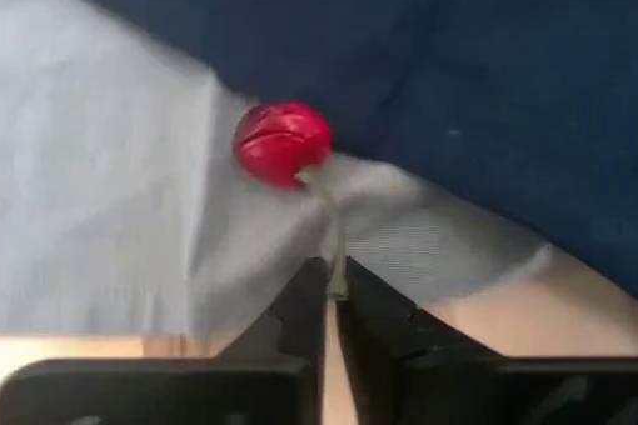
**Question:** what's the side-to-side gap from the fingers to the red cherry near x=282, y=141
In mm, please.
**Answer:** Left: 13 mm.

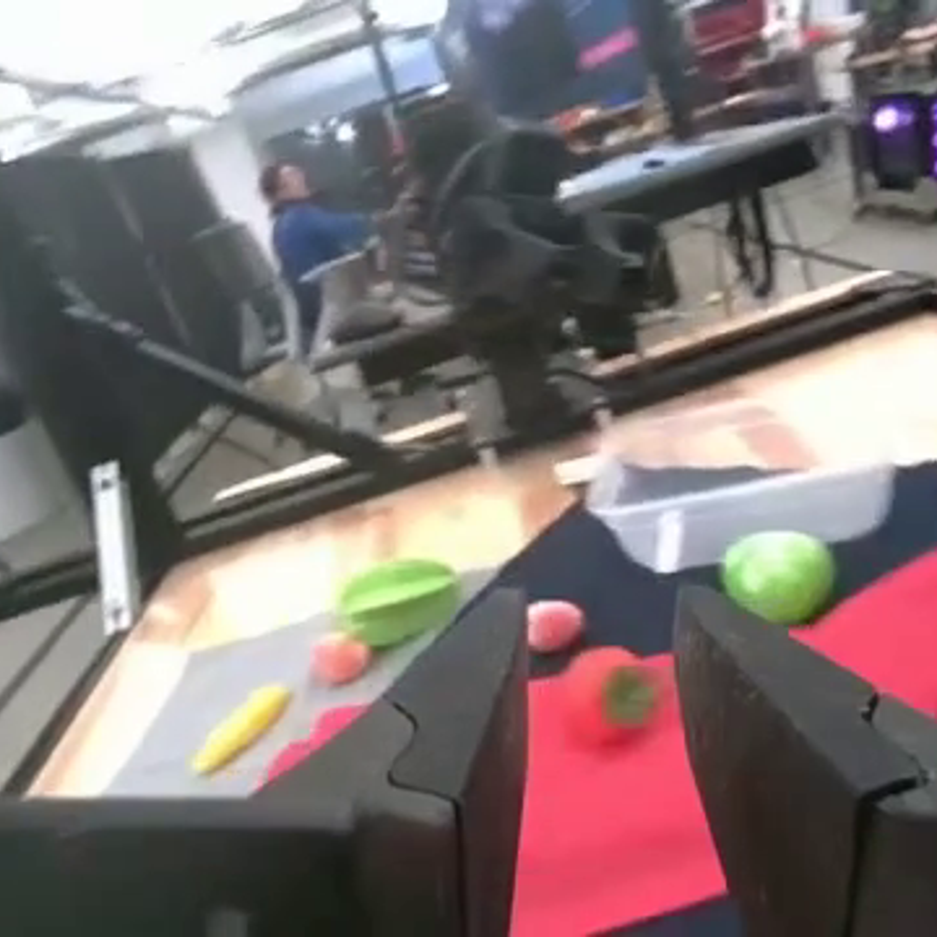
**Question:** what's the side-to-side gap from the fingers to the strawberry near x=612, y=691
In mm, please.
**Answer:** Right: 27 mm.

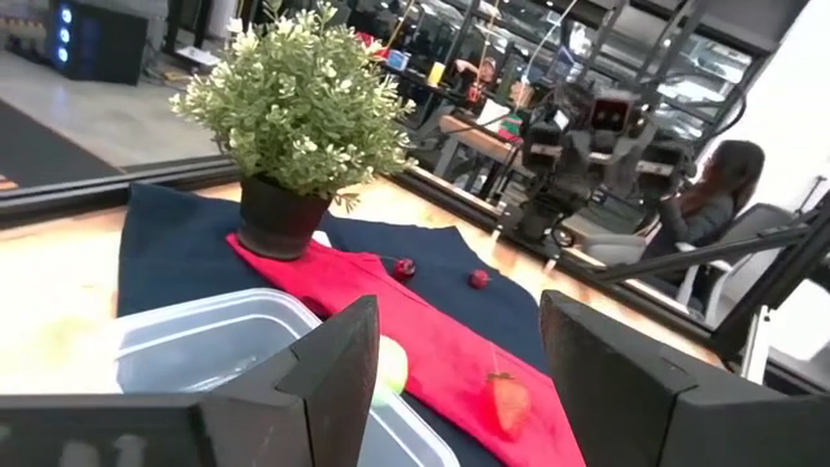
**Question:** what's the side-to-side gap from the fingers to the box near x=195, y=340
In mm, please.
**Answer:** Left: 145 mm.

